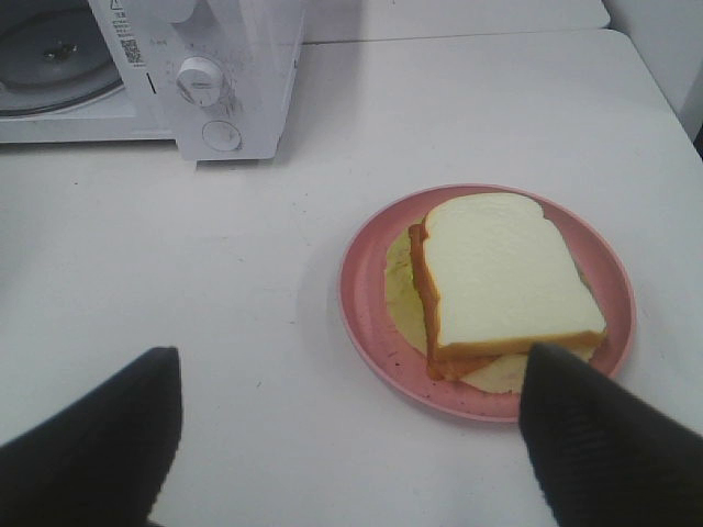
Distance, the sandwich at <505, 280> to the pink plate at <368, 298> in cm? Reply in plain English. The vector from the sandwich at <505, 280> to the pink plate at <368, 298> has a length of 10.8 cm.
Tell me the depth offset from the sandwich at <505, 280> to the spot at <47, 169>. (in cm) Reply in plain English. Along the optical axis, the spot at <47, 169> is offset behind the sandwich at <505, 280> by 19.7 cm.
Nearer to camera: the spot at <326, 122>, or the pink plate at <368, 298>? Reply in plain English. Of the pink plate at <368, 298> and the spot at <326, 122>, the one nearer the lens is the pink plate at <368, 298>.
In this image, is the spot at <514, 145> over 90 cm away from the camera? no
Does the spot at <435, 176> appear closer to the camera than the spot at <525, 26> in this picture? yes
From the spot at <514, 145>, how far is the spot at <435, 176> in cm? Reply in plain English. The spot at <435, 176> lies at a distance from the spot at <514, 145> of about 9.1 cm.
